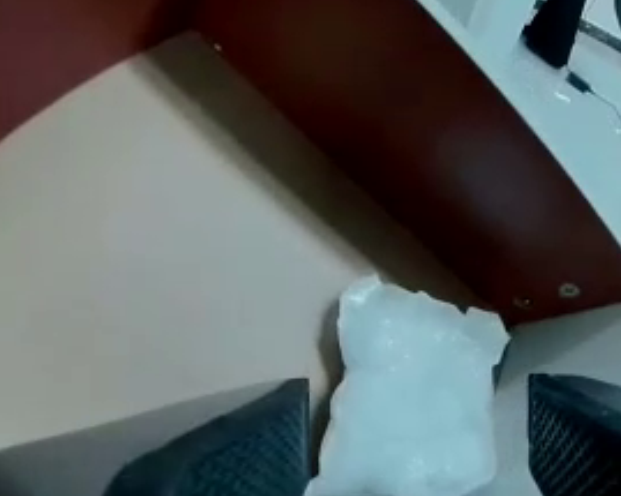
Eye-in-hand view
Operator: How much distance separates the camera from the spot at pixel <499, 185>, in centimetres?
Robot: 15.2 centimetres.
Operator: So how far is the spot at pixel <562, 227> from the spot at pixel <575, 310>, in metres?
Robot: 0.072 metres.
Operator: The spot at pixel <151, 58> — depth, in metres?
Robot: 0.181 metres.
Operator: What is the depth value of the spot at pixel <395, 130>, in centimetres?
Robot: 16.7 centimetres.
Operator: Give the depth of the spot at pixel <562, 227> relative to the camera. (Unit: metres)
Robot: 0.144 metres.
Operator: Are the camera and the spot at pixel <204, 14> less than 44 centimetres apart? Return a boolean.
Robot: True
